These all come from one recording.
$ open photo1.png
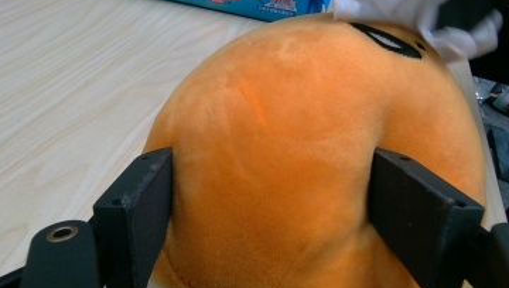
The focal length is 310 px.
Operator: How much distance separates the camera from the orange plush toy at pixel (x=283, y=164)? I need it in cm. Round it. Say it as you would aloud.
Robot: Eight centimetres.
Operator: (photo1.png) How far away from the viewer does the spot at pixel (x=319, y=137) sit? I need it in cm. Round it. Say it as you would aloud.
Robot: Eight centimetres.
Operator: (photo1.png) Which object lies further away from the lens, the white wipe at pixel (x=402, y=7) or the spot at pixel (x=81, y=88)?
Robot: The spot at pixel (x=81, y=88).
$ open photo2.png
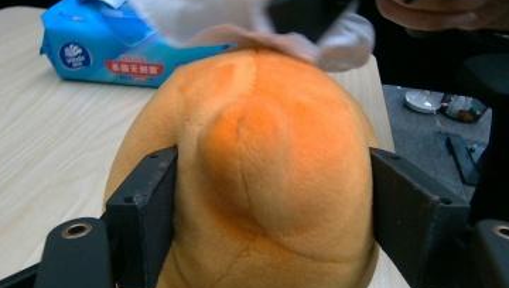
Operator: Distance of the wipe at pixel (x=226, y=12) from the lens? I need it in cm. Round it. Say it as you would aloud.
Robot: Ten centimetres.
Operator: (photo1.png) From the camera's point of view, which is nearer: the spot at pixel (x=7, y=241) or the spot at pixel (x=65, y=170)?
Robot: The spot at pixel (x=7, y=241).
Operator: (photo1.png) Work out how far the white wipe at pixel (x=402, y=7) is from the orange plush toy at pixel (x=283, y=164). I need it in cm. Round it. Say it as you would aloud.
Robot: Eight centimetres.
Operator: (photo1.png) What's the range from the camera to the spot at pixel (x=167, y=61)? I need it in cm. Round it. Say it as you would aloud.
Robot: Twenty-five centimetres.
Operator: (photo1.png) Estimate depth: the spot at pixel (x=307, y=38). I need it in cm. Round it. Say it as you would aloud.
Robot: Nine centimetres.
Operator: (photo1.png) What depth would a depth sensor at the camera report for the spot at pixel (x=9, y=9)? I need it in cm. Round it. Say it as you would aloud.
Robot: Twenty-eight centimetres.
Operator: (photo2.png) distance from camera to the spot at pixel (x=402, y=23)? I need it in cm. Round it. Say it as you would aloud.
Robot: Eighteen centimetres.
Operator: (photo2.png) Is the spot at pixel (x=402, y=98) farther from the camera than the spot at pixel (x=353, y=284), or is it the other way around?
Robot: The spot at pixel (x=402, y=98).
